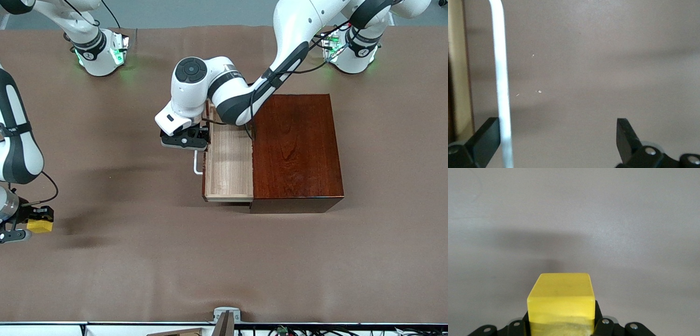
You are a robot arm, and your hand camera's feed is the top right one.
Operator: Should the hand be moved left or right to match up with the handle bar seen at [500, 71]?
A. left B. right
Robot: A.
